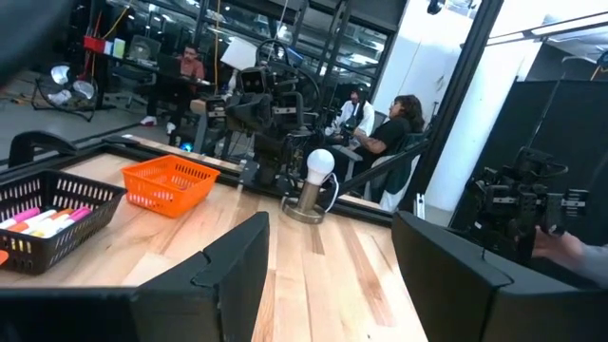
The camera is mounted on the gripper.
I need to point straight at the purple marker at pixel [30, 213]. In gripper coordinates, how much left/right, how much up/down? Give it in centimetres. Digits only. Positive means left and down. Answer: [35.5, 12.1]
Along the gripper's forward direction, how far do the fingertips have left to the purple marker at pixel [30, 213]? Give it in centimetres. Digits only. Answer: 24.3
